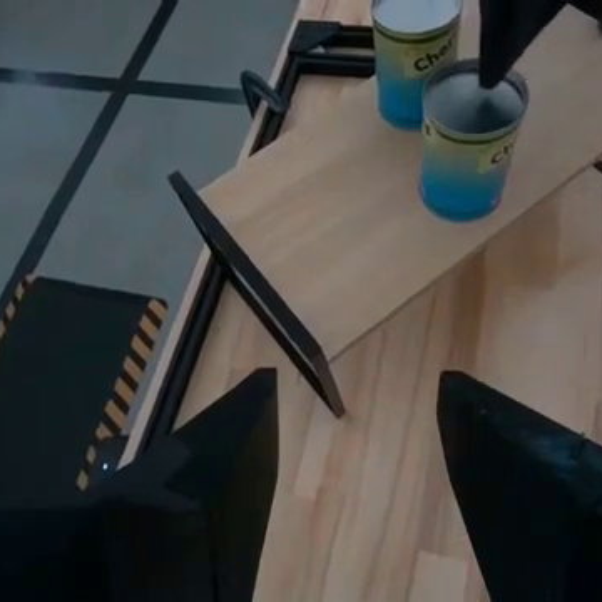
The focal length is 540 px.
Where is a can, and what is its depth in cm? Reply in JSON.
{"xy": [474, 116], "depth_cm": 35.1}
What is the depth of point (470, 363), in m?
0.522
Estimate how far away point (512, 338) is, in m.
0.527
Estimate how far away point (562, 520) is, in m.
0.064
